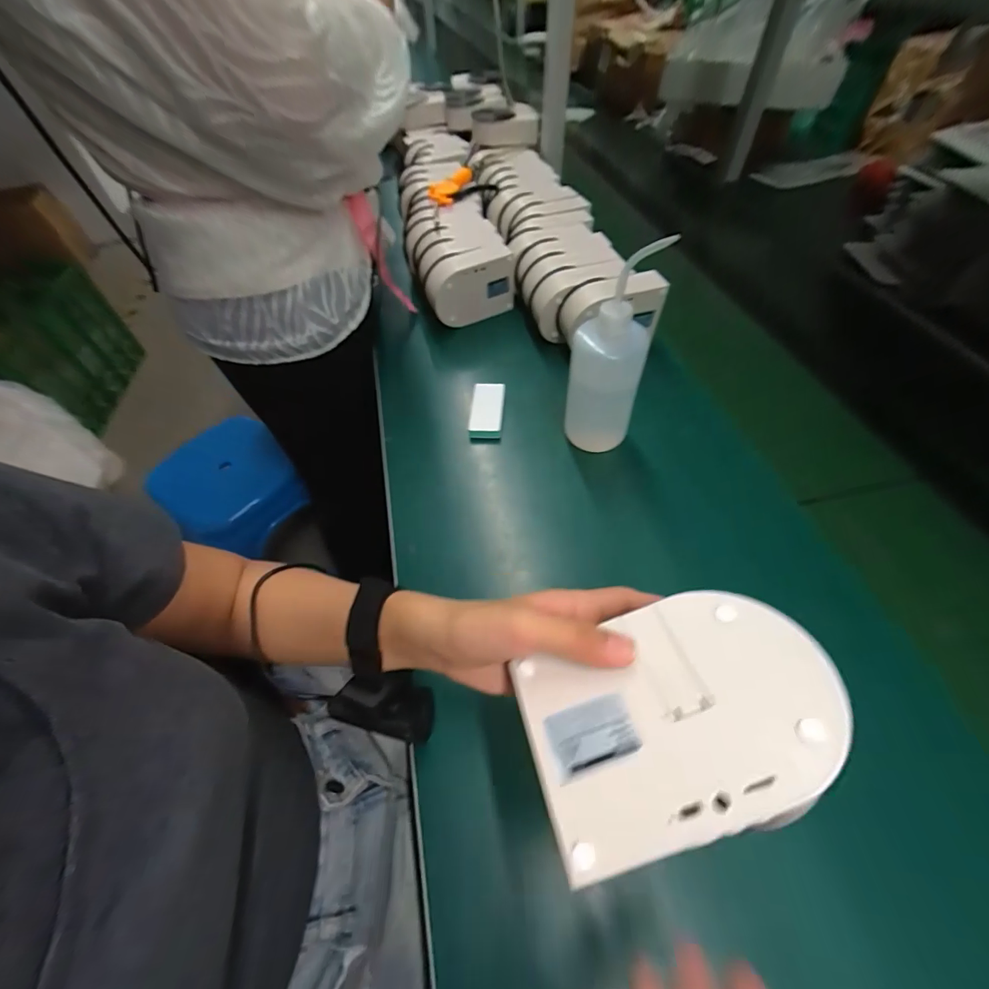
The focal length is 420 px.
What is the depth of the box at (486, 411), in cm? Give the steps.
Endpoints: (489, 383), (483, 440)
Physical size ≈ 7.8 cm
Size in pixels = √((489 - 483)² + (440 - 383)²) = 57 px
Depth = focal length × physical size / size in pixels = 420 × 7.8 / 57 = 57.5 cm
